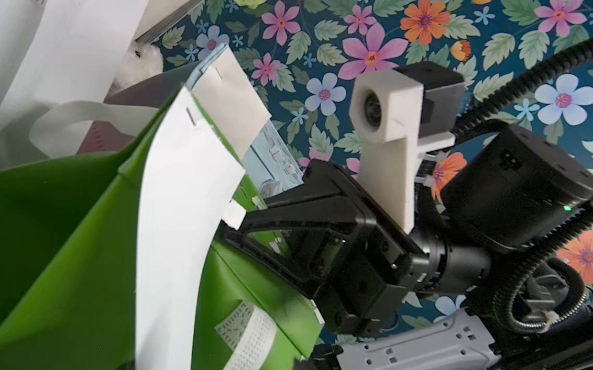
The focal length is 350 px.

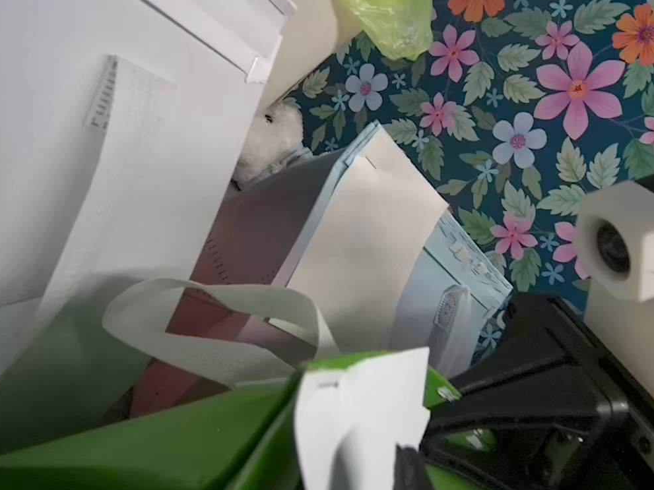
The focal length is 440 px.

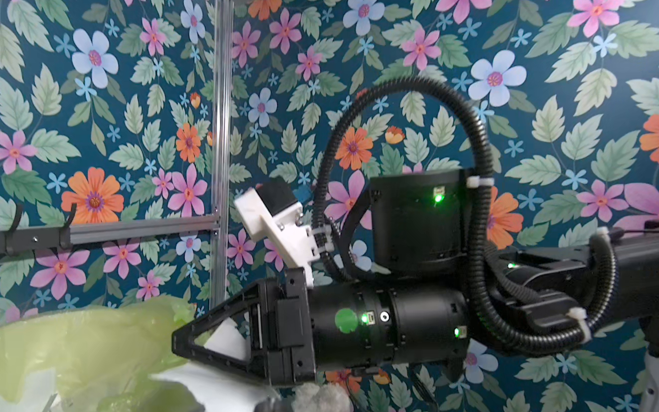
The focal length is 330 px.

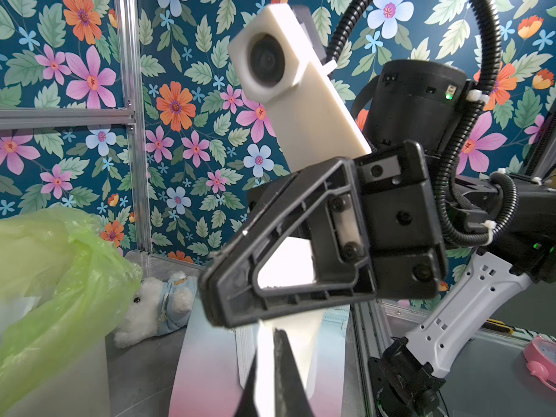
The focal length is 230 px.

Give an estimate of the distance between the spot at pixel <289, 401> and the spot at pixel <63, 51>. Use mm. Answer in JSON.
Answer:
{"result_mm": 703}
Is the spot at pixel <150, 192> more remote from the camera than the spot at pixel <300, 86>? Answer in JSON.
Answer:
{"result": true}
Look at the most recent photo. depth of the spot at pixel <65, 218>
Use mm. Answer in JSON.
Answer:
{"result_mm": 262}
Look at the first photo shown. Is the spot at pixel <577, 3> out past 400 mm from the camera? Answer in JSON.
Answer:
{"result": true}
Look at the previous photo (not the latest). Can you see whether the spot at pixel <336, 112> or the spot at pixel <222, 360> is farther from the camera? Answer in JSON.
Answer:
{"result": "spot at pixel <336, 112>"}
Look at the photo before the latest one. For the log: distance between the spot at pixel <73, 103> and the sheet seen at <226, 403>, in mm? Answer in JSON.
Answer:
{"result_mm": 572}
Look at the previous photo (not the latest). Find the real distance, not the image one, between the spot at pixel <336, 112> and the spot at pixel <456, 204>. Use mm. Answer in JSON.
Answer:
{"result_mm": 615}
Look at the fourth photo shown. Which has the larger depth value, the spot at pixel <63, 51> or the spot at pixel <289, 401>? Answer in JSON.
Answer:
{"result": "spot at pixel <63, 51>"}
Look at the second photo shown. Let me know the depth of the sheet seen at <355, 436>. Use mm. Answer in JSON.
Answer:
{"result_mm": 83}
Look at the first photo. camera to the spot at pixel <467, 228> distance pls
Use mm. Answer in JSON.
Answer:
{"result_mm": 262}
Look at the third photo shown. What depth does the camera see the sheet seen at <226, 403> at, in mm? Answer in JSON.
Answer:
{"result_mm": 199}
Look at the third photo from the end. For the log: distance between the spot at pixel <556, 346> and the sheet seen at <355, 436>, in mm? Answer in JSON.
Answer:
{"result_mm": 134}
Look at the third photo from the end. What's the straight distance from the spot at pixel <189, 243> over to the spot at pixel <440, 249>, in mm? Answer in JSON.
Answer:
{"result_mm": 196}
